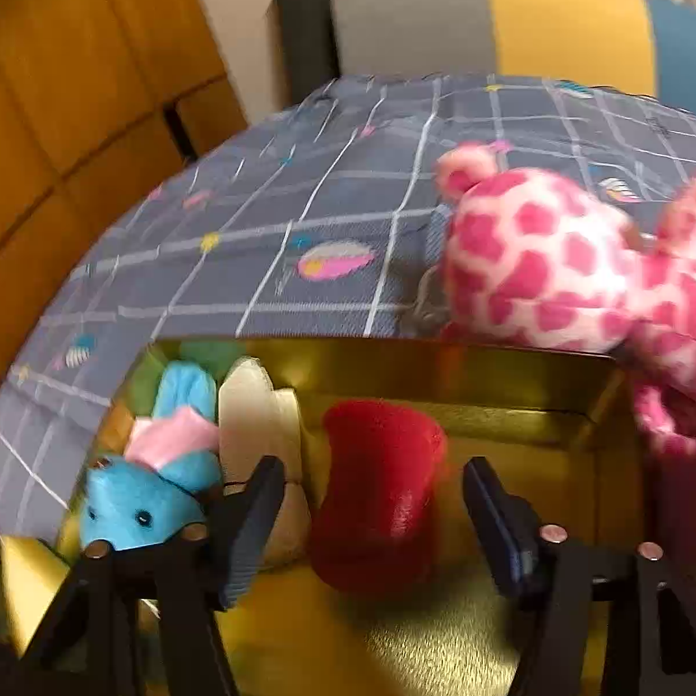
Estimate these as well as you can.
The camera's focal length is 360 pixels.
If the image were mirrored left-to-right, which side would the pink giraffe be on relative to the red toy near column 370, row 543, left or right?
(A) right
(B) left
B
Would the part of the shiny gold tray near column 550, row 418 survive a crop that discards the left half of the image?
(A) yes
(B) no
A
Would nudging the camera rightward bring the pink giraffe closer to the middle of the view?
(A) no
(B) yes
B
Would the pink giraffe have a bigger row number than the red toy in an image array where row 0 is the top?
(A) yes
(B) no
B
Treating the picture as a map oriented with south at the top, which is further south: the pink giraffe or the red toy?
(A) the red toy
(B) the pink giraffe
B
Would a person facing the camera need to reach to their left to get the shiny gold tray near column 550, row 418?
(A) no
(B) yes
B
